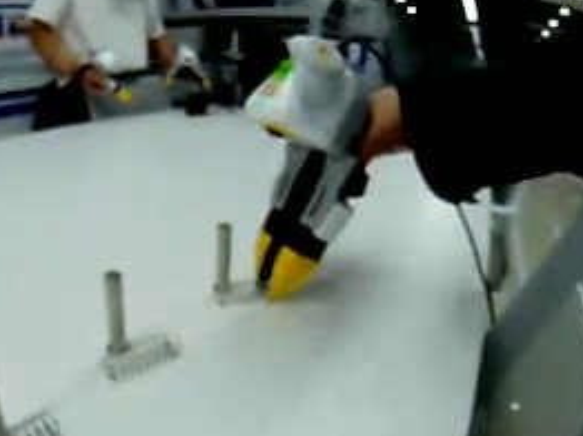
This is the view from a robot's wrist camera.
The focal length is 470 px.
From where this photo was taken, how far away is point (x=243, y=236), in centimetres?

51.7

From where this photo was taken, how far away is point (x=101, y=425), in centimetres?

22.5

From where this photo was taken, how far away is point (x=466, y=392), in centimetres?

29.3

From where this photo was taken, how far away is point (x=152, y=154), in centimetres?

90.6

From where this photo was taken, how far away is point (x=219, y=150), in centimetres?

99.3

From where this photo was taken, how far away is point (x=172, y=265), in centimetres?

43.1

